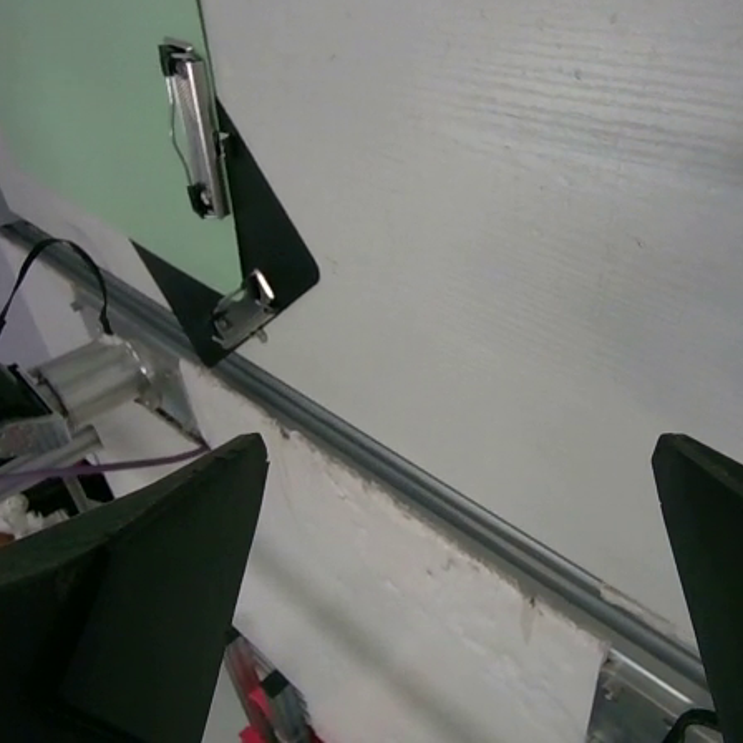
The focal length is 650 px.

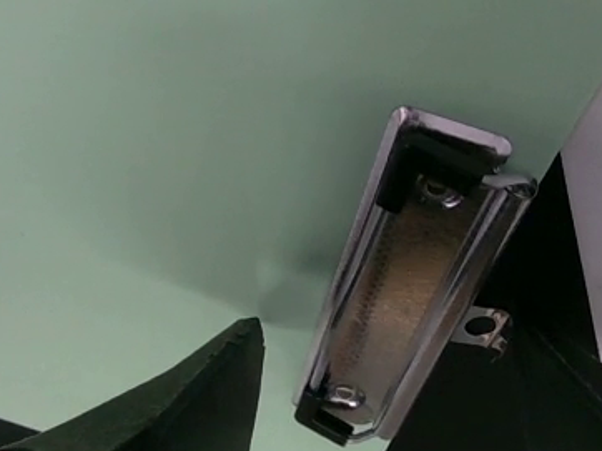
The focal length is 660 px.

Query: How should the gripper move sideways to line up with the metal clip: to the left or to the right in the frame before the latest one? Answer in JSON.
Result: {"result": "left"}
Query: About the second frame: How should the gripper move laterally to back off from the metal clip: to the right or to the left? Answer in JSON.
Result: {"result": "left"}
